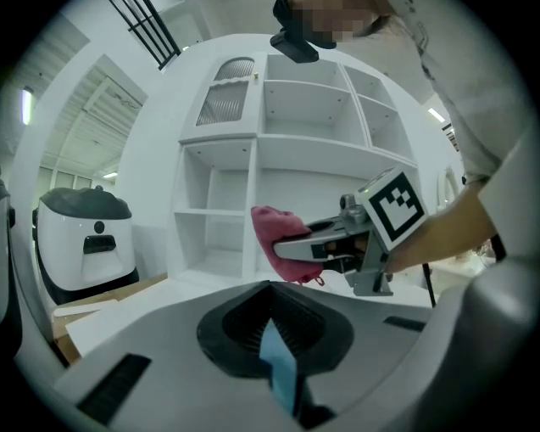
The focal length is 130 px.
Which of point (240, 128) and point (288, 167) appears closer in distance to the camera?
point (240, 128)

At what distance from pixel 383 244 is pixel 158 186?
107.2 centimetres

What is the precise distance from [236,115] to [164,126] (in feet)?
2.836

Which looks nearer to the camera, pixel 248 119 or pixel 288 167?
pixel 248 119

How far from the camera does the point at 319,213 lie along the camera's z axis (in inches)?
24.54

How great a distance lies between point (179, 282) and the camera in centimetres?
36.3

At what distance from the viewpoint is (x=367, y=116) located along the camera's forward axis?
481 mm

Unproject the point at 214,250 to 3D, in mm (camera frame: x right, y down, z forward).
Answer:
(-283, 177, 608)

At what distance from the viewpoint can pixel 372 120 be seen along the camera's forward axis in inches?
19.33

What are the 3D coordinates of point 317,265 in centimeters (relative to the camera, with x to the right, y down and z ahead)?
(6.4, 6.7, 16.2)

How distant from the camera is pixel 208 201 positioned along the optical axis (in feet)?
2.036

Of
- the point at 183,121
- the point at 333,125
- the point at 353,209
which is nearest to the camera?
the point at 353,209

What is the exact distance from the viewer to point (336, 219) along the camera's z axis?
7.23 inches

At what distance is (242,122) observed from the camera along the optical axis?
0.375 meters

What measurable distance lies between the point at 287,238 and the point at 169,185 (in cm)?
88.0

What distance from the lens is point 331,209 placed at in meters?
0.621

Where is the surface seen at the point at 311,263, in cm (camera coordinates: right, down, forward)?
(5.6, 6.4, 16.2)

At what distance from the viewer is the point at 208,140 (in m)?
0.391

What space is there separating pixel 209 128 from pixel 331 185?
1.979 feet

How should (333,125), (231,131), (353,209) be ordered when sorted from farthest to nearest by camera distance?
(333,125)
(231,131)
(353,209)

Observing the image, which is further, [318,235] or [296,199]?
[296,199]

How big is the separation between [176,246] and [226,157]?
0.402 meters

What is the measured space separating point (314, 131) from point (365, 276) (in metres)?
0.753
